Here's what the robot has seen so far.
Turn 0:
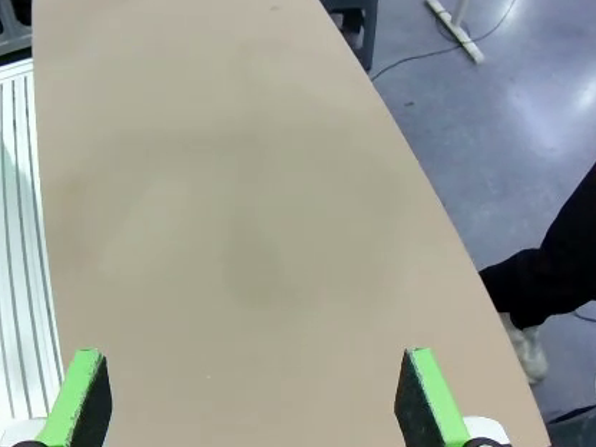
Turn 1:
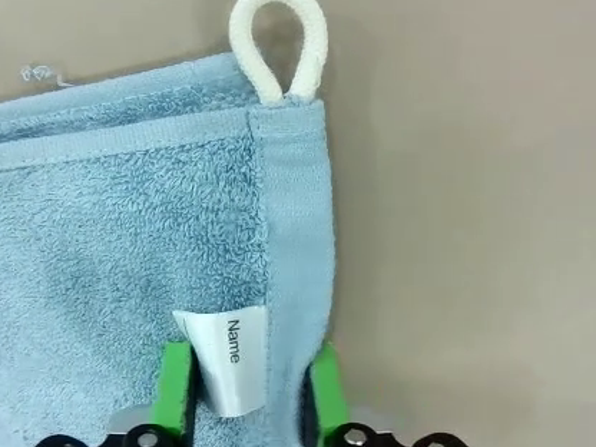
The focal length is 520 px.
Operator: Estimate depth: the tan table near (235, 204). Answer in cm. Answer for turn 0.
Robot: Roughly 76.1 cm from the viewpoint.
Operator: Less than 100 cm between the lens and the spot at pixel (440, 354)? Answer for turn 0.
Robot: yep
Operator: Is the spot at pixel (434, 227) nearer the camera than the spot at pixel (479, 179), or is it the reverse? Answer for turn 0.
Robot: The nearer one is the spot at pixel (434, 227).
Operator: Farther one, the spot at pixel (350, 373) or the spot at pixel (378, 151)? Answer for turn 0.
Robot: Farther: the spot at pixel (378, 151)
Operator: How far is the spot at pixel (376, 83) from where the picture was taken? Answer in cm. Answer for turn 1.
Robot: About 13.5 cm.
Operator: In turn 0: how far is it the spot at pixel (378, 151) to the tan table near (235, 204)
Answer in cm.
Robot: roughly 25.7 cm
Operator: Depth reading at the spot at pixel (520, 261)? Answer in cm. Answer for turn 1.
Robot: I'd estimate 15.0 cm.
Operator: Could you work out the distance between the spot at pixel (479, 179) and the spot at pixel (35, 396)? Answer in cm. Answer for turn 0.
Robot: It's about 177.7 cm.
